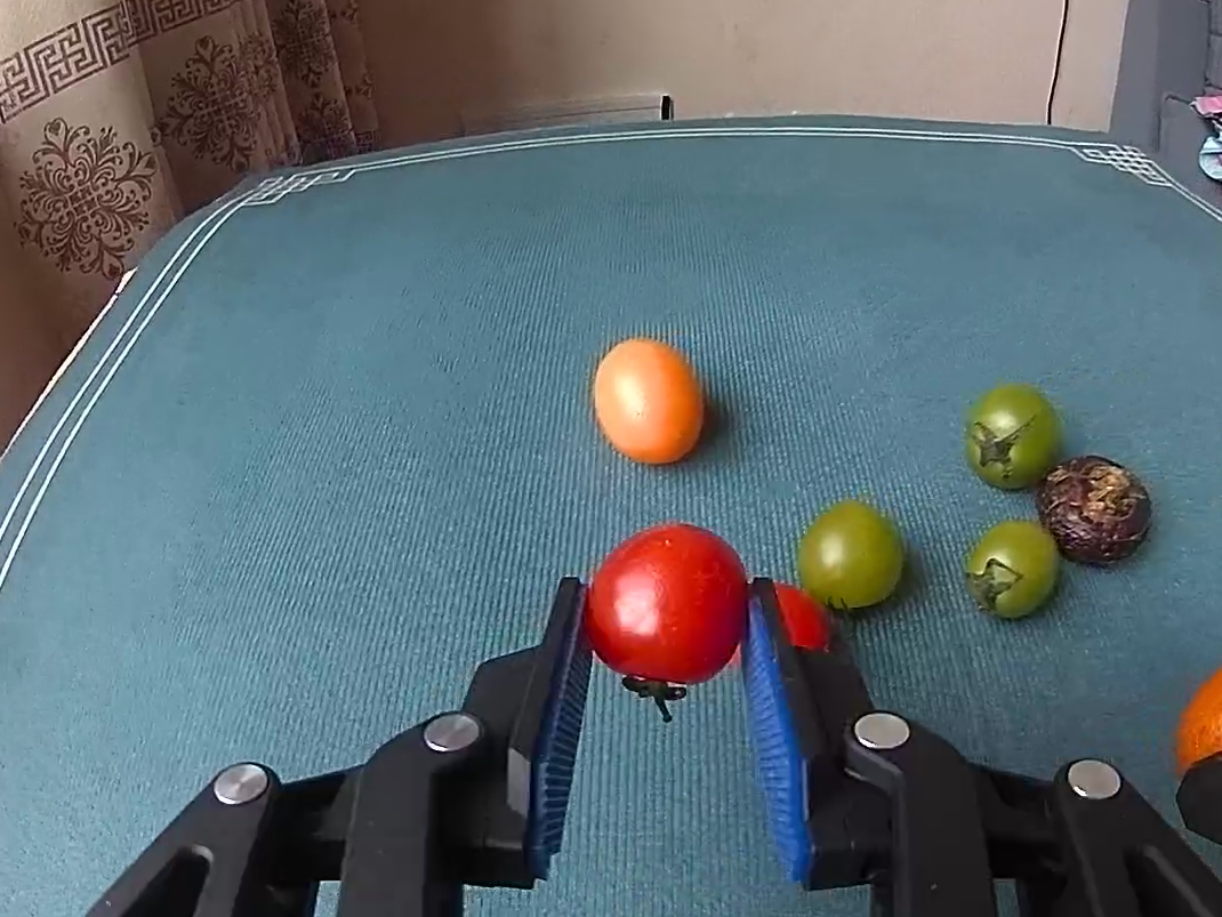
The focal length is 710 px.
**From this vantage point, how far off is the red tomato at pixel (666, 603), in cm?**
10.7 centimetres

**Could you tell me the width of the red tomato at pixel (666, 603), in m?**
0.026 metres

